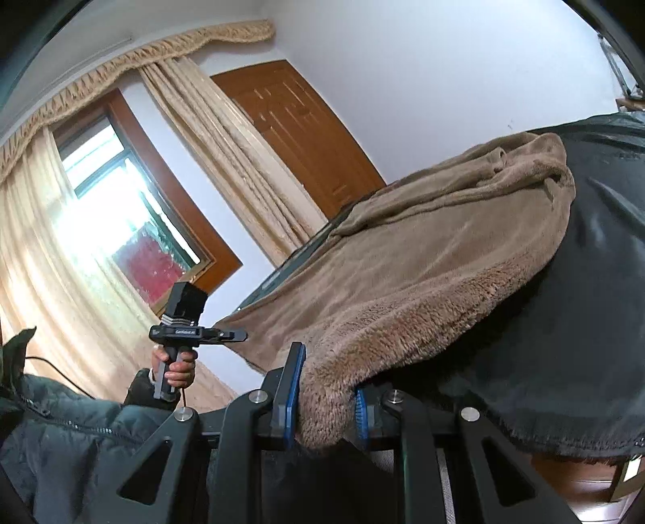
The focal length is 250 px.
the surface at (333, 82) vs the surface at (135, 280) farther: surface at (333, 82)
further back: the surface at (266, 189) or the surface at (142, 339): surface at (266, 189)
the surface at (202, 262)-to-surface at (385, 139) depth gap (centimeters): 42
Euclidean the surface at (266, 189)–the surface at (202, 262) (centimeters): 54
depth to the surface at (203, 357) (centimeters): 121
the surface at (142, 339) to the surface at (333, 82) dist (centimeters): 220
